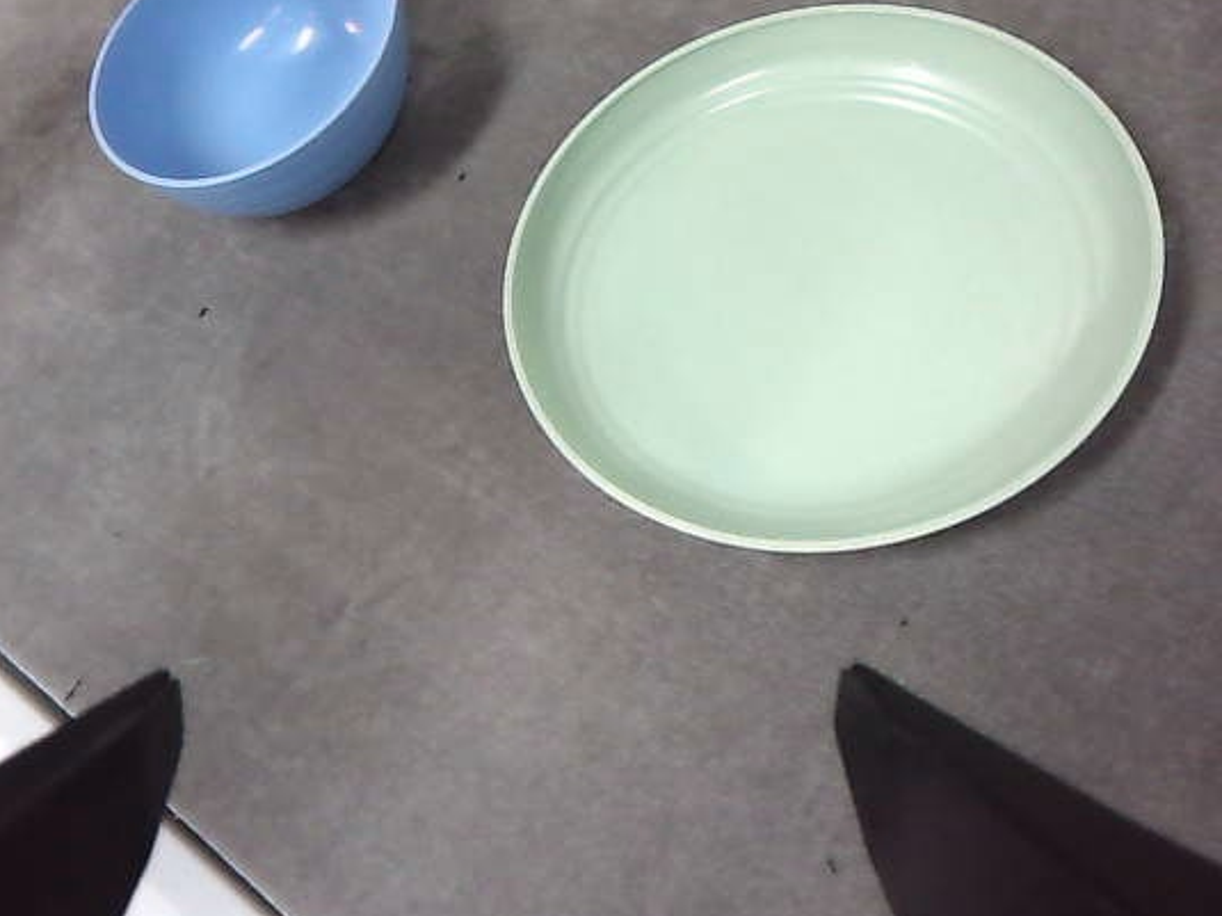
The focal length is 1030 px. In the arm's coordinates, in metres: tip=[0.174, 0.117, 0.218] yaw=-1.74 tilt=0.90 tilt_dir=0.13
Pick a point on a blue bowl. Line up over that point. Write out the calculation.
Blue bowl: at (250, 69)
Where the gripper would land: (745, 866)
Gap right in the image ≈ -0.184 m
Gap up in the image ≈ 0.334 m
Image right, in the arm's axes = (cos(yaw), sin(yaw)) = (cos(-1.74), sin(-1.74)) = (-0.168, -0.986)
Image up, in the arm's axes = (-sin(yaw), cos(yaw)) = (0.986, -0.168)
Move = gap right × image right + gap up × image up = -0.184 × (-0.168, -0.986) + 0.334 × (0.986, -0.168) = (0.360, 0.125) m
Goal = tip + move = (0.174, 0.117) + (0.360, 0.125) = (0.534, 0.242) m
Distance to move = √(0.360² + 0.125²) = 0.381 m
Lined up already (within 0.02 m)? 0.381 ≥ 0.02, so no
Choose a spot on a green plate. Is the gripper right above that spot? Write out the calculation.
Green plate: at (834, 272)
Where the gripper would land: (745, 866)
Gap right in the image ≈ 0.049 m
Gap up in the image ≈ 0.184 m
Image right, in the arm's axes = (cos(yaw), sin(yaw)) = (cos(-1.74), sin(-1.74)) = (-0.168, -0.986)
Image up, in the arm's axes = (-sin(yaw), cos(yaw)) = (0.986, -0.168)
Move = gap right × image right + gap up × image up = 0.049 × (-0.168, -0.986) + 0.184 × (0.986, -0.168) = (0.173, -0.079) m
Goal = tip + move = (0.174, 0.117) + (0.173, -0.079) = (0.347, 0.038) m
Distance to move = √(0.173² + (-0.079)²) = 0.190 m
Lined up (within 0.02 m)? 0.190 ≥ 0.02, so no
